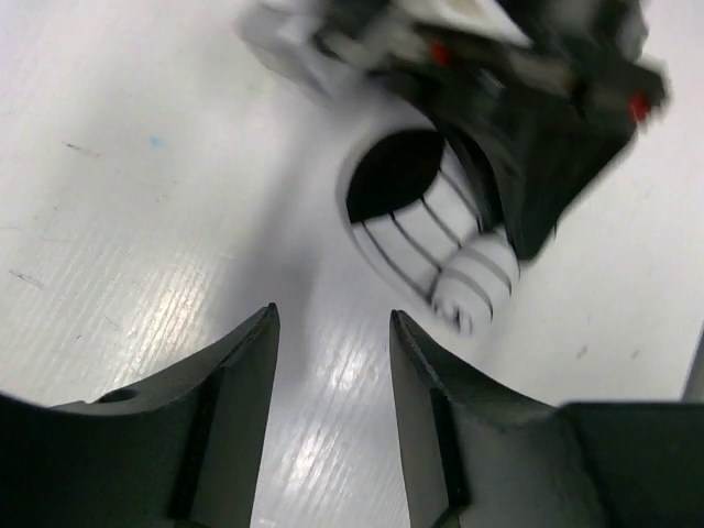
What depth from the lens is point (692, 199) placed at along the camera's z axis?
29.0 cm

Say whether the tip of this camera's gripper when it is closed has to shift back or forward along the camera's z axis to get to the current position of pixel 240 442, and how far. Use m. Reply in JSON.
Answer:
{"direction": "back", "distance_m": 0.048}

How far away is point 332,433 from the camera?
0.739 ft

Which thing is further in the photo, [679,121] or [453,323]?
[679,121]

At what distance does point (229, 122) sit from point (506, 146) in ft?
0.45

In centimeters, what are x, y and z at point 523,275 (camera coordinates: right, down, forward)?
(10.3, 0.5, 25.6)

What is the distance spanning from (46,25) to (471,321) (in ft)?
0.83

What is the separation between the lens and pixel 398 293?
0.24 metres

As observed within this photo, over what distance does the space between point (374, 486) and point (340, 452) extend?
27 mm

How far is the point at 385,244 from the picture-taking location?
234mm

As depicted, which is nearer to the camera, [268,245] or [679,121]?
[268,245]

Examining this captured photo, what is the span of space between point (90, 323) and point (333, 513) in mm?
154

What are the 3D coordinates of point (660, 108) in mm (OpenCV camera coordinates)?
(126, -64, 172)

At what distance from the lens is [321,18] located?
11.6 cm

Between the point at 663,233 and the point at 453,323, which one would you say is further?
the point at 663,233

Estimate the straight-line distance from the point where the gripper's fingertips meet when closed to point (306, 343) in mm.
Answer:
80

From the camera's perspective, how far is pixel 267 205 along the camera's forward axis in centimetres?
22.2

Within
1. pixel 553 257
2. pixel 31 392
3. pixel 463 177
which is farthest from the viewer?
pixel 553 257

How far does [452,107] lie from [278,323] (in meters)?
0.10

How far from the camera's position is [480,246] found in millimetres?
230

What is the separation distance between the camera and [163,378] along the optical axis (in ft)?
0.28

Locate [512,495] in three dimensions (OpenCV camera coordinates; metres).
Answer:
(0.018, 0.026, 0.048)

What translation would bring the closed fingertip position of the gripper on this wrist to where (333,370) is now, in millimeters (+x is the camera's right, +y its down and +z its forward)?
(-3, 37, 77)

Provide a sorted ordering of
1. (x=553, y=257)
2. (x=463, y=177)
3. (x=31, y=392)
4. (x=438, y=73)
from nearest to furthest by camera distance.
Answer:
1. (x=438, y=73)
2. (x=31, y=392)
3. (x=463, y=177)
4. (x=553, y=257)

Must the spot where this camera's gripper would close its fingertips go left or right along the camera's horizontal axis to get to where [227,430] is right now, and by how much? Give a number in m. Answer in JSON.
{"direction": "left", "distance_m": 0.020}

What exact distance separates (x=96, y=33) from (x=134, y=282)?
122 millimetres

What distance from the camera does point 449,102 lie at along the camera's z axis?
0.15m
